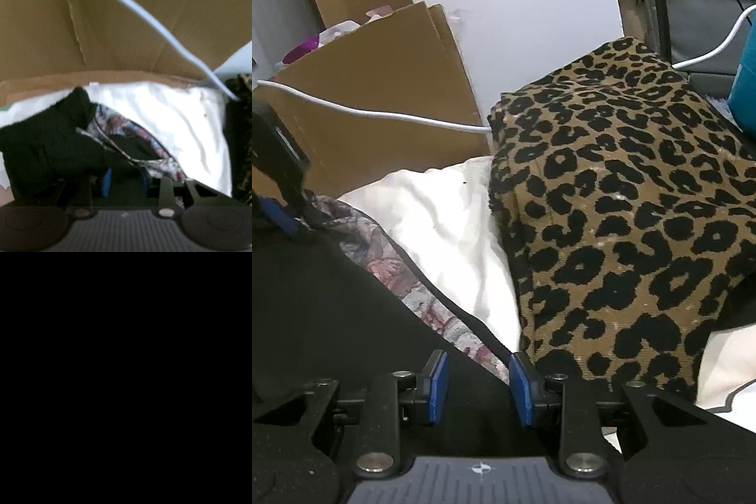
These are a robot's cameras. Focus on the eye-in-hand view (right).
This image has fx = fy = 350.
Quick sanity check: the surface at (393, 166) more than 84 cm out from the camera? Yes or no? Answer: no
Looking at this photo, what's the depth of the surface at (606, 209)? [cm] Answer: The camera is 19.9 cm from the surface at (606, 209).
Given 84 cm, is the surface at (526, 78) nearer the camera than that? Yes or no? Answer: yes
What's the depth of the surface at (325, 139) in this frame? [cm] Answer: 42.3 cm from the camera.
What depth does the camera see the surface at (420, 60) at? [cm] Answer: Looks like 35.4 cm.
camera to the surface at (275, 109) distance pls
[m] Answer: Around 0.392 m.
